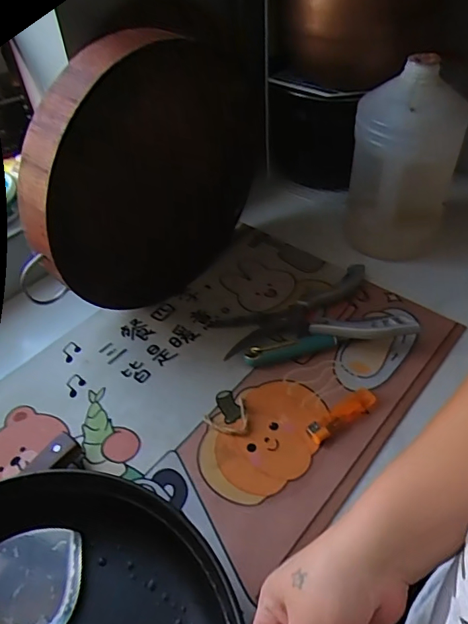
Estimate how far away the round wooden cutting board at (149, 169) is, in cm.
57.9
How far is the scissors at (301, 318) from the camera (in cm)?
60.5
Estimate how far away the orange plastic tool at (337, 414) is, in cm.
52.0
